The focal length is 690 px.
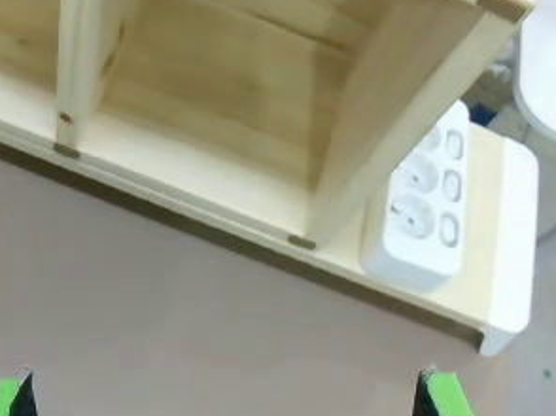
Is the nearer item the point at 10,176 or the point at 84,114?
the point at 84,114

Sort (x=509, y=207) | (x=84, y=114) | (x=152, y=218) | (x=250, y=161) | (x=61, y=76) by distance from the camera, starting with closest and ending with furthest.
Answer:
(x=61, y=76) → (x=84, y=114) → (x=250, y=161) → (x=152, y=218) → (x=509, y=207)

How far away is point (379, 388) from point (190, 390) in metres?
0.157

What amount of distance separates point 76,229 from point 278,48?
0.228 meters

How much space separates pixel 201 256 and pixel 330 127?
5.82 inches

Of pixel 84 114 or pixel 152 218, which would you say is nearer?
pixel 84 114

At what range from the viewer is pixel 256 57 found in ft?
1.853

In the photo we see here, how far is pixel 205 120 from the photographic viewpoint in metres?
0.524

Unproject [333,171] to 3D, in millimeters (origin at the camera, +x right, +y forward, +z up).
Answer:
(41, 499, 27)

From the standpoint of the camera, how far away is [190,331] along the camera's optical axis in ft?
1.711

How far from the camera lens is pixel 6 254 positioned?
0.503 meters

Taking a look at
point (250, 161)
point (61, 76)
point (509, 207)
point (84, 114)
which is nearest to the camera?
point (61, 76)

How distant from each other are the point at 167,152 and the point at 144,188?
0.032 metres

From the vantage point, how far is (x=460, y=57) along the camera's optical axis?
319mm

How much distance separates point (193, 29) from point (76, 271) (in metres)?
0.222

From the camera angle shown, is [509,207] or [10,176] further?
[509,207]

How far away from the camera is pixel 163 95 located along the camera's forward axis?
52.3 cm

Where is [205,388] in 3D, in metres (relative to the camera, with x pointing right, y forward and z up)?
(-0.054, 0.506, -0.137)

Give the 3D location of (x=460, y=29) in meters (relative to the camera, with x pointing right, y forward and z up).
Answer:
(0.090, 0.318, 0.086)

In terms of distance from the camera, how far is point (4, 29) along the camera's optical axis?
0.508m

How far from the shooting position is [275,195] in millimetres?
514

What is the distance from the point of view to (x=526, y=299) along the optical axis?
0.572m

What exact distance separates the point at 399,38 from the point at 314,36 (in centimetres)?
15.1
